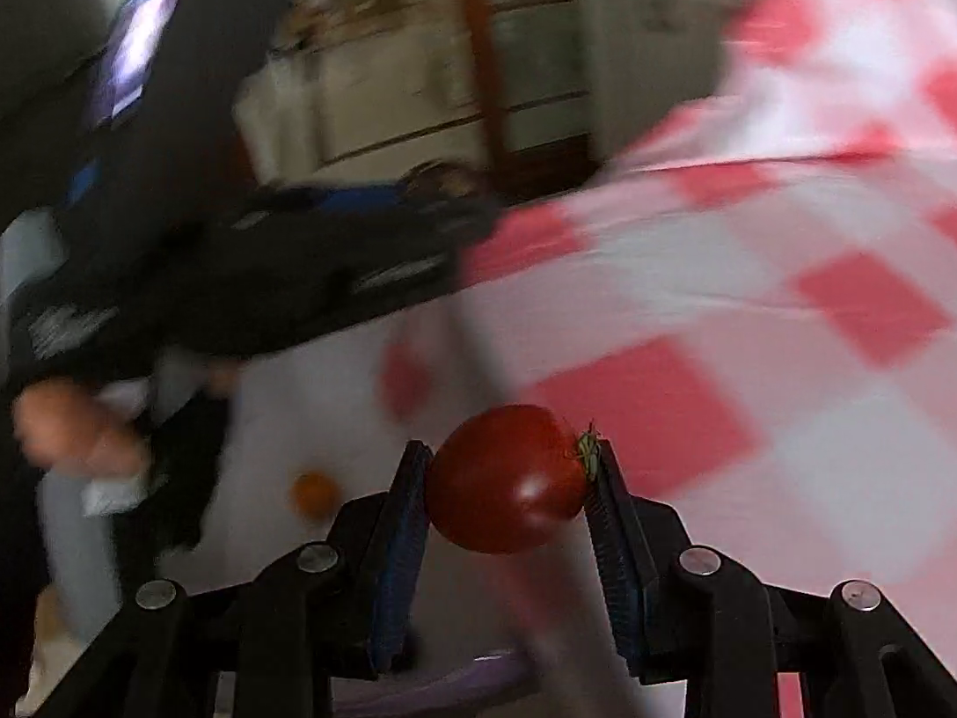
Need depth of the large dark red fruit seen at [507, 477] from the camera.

Estimated at 10.1 cm.

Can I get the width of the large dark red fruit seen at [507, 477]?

It's about 3.4 cm across.

